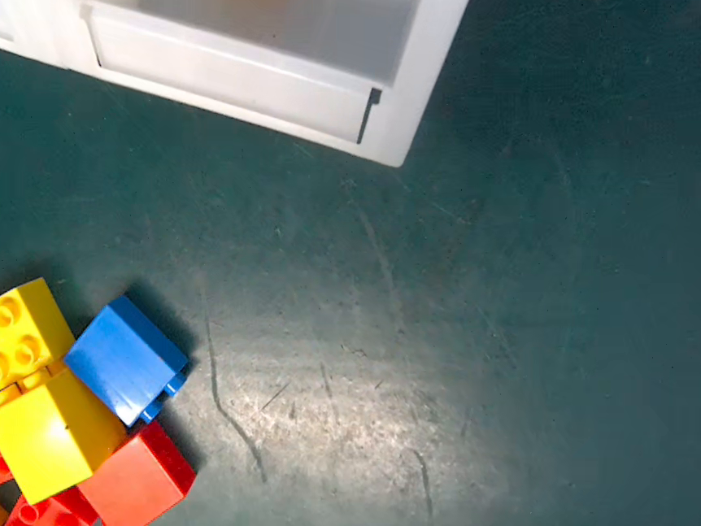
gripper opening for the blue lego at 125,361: 3.9 centimetres
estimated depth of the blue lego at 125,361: 22.2 centimetres
